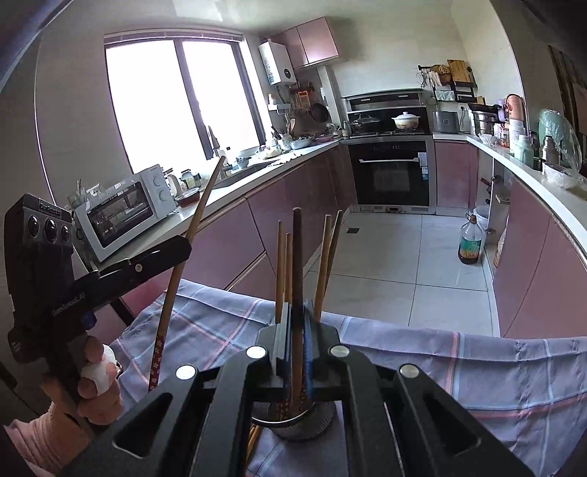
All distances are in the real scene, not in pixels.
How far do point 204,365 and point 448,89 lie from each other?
111.23 inches

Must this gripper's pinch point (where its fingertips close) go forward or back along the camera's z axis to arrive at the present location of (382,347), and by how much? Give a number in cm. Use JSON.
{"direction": "forward", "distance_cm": 14.0}

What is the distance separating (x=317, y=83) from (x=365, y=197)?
5.130 ft

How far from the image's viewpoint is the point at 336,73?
2.000 meters

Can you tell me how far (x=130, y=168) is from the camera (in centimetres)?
102.7

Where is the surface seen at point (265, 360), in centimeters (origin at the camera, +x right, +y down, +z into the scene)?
(-1.1, 4.1, 8.0)

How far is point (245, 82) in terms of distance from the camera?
1800 millimetres

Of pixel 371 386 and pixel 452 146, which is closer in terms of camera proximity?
pixel 371 386

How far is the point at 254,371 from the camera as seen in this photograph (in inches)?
2.94

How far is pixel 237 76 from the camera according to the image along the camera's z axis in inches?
68.30

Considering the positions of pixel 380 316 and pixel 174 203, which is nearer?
pixel 174 203

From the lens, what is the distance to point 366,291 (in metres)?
1.380

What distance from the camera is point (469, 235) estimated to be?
118.8cm

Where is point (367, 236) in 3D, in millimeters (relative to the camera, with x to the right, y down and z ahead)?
(640, -155, 1919)

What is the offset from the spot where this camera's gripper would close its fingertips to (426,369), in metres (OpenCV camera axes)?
(0.161, 0.106, 0.089)

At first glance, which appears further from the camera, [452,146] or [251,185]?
[452,146]

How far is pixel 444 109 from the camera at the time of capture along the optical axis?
162.4 cm

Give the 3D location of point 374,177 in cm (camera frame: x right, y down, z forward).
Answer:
(80.1, -76.9, 207.0)

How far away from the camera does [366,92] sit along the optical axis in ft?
6.548

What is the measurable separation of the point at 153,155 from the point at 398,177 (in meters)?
2.106

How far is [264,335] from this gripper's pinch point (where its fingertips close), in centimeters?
3.6

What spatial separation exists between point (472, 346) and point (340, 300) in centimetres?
118.3

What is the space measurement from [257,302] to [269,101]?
2.246 metres

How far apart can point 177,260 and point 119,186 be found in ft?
2.978

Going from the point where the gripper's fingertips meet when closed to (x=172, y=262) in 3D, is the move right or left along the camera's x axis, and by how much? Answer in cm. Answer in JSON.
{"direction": "left", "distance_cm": 7.3}

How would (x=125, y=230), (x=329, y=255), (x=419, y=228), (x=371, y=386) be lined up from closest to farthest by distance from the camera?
(x=371, y=386) → (x=329, y=255) → (x=125, y=230) → (x=419, y=228)

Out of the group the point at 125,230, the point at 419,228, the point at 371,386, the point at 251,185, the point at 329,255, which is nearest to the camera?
the point at 371,386
